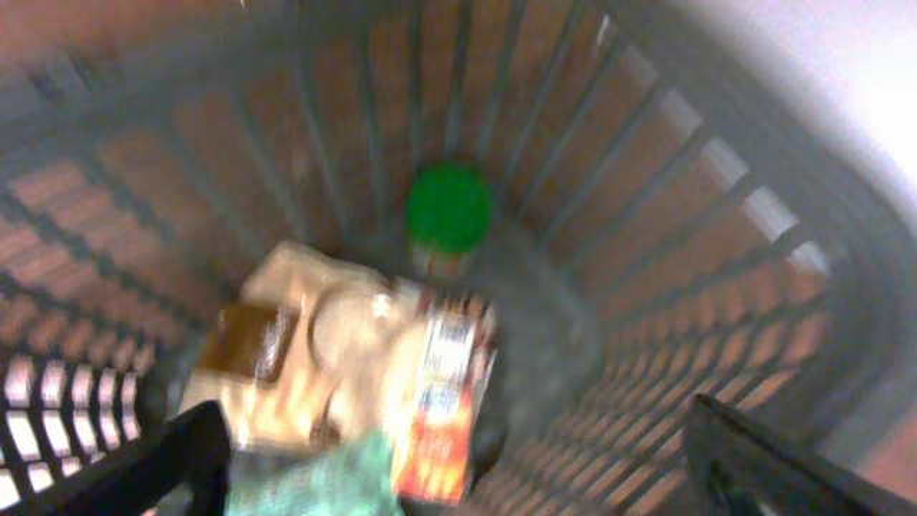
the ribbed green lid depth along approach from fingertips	27.9 cm
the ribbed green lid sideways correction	left 0.7 cm
